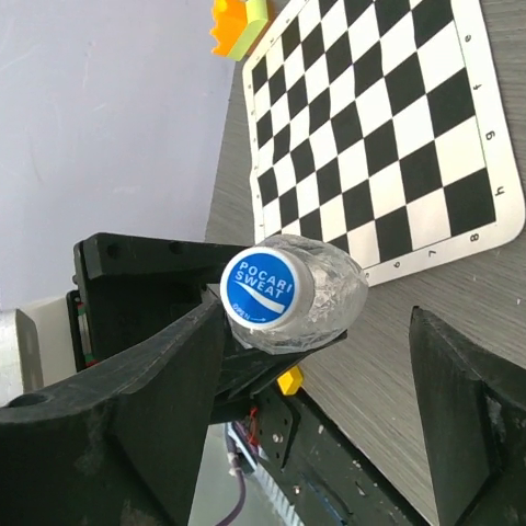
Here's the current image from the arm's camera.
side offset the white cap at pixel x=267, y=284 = 16 mm left
